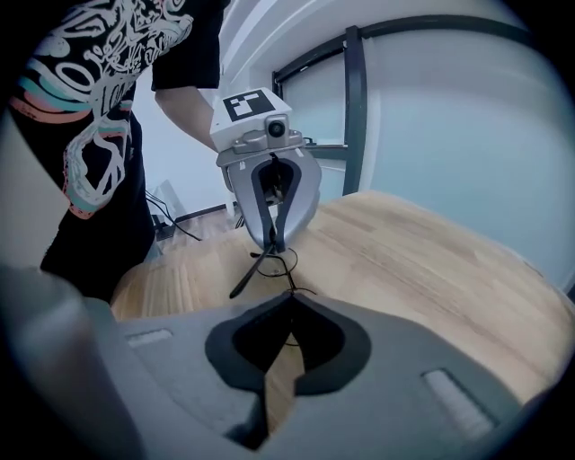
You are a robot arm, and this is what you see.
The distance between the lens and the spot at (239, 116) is 12.2 cm.
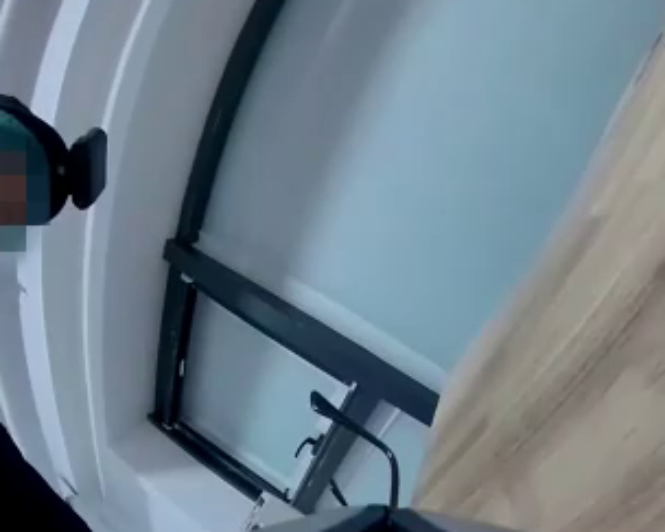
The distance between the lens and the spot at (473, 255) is 92.0 cm.
